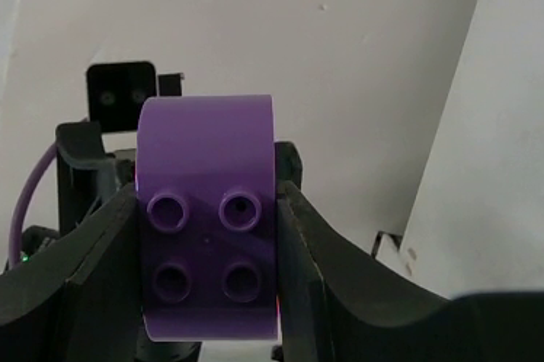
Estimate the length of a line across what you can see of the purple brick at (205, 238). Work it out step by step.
True size ≈ 5.4 cm
Edge pixels: (204, 98), (207, 338)
Size in pixels = √((207 - 204)² + (338 - 98)²) = 240 px
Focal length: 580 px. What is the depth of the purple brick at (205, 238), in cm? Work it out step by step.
Distance = focal length · true size / size in pixels = 580 · 5.4 / 240 = 13.1 cm
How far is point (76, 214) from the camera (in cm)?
27.9
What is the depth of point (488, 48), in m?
0.599
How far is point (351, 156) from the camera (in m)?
0.770
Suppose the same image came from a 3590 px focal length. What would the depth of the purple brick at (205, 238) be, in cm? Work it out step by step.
Distance = focal length · true size / size in pixels = 3590 · 5.4 / 240 = 80.8 cm
